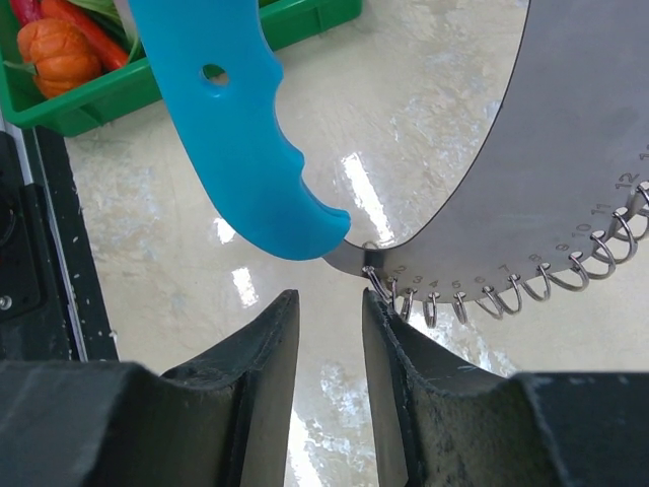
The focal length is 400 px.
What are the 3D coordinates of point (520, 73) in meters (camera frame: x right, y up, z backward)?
(0.039, 0.036, -0.081)

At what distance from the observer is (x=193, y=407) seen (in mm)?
45

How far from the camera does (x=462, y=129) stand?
379mm

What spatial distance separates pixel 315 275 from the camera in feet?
1.206

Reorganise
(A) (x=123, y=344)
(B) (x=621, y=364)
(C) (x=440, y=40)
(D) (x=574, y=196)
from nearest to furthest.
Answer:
(D) (x=574, y=196), (B) (x=621, y=364), (A) (x=123, y=344), (C) (x=440, y=40)

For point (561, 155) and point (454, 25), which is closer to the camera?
point (561, 155)

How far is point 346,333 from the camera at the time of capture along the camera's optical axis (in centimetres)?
35.5

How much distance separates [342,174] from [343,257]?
10.24 inches

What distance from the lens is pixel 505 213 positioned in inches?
4.33

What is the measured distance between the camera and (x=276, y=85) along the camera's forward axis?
8.0 cm

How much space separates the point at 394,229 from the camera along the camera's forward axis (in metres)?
0.368

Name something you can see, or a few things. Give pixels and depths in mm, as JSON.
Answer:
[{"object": "blue handle", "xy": [233, 132], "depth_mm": 86}]

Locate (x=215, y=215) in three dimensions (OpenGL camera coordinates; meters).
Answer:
(-0.114, 0.033, -0.389)

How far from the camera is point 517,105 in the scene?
87 millimetres

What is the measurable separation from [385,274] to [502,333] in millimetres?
251

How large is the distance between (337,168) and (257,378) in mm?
328

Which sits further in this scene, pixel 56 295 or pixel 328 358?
pixel 56 295

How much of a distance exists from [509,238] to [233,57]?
3.44 inches
